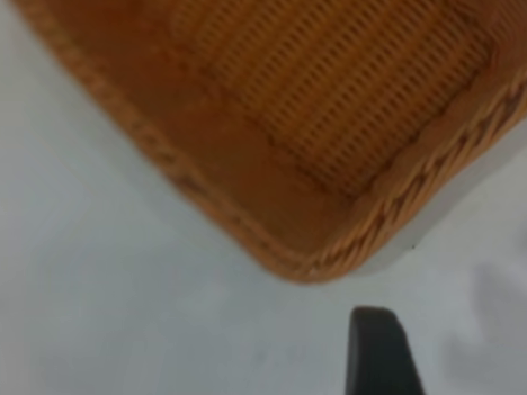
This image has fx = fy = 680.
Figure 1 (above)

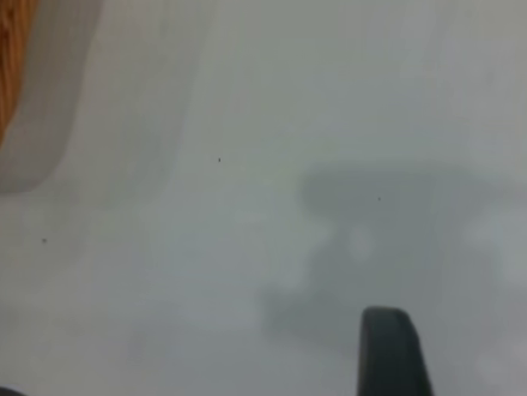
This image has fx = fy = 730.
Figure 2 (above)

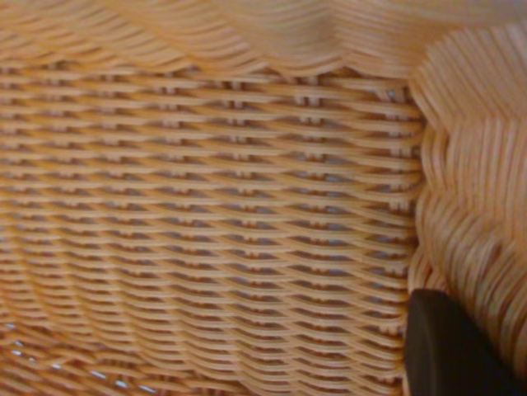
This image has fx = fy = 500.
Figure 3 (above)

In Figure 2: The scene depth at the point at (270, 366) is 0.420m.
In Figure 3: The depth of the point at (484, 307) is 0.102m.
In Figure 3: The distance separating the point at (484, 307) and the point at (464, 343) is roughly 0.010m.
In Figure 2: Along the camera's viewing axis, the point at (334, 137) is 0.421m out.
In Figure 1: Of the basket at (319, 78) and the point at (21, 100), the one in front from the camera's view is the basket at (319, 78).
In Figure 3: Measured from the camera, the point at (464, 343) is 0.098m away.
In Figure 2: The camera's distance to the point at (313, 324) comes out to 0.420m.
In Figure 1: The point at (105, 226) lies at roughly 0.446m from the camera.
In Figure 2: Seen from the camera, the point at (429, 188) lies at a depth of 0.420m.
